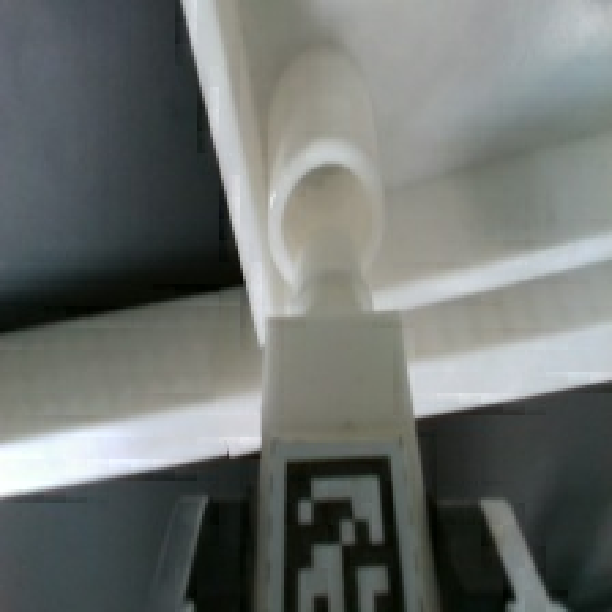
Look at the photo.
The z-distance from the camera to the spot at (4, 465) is 6.2 in.
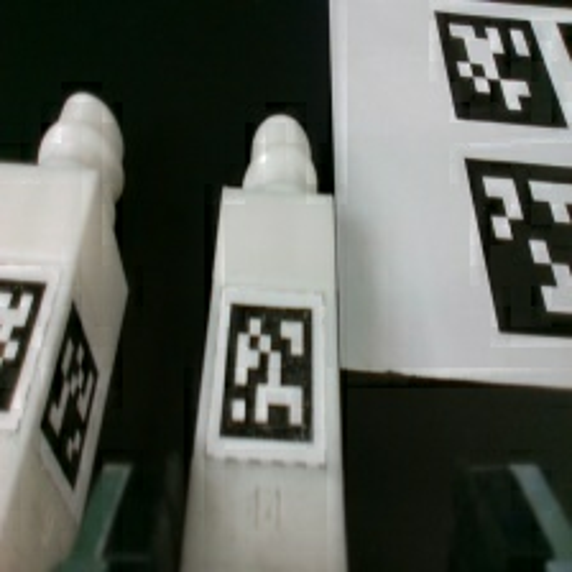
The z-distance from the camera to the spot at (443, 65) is 7.3 in.
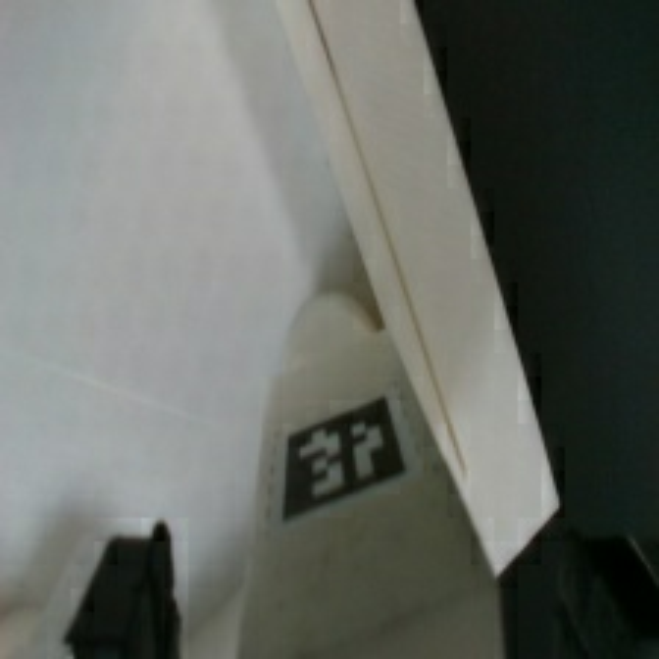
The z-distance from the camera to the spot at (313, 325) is 5.6 in.
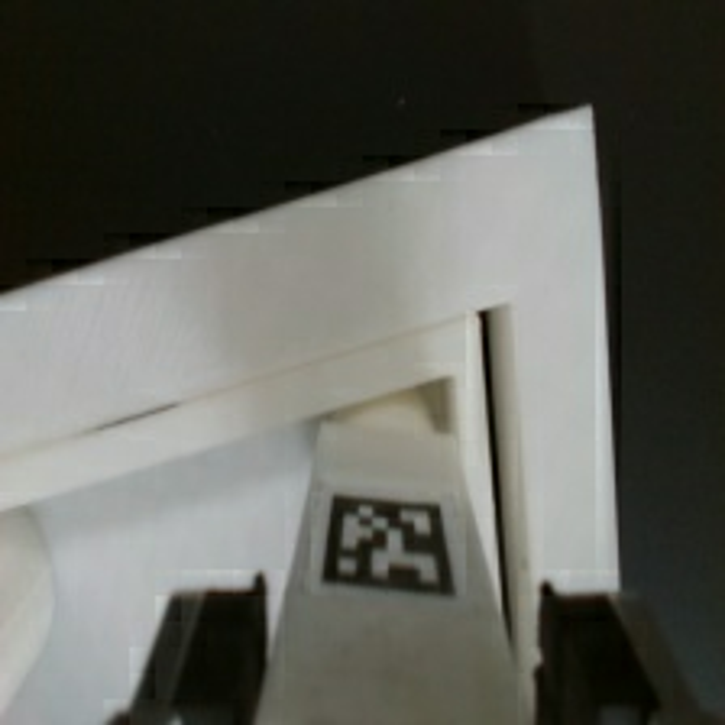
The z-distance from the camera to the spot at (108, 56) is 5.4 in.
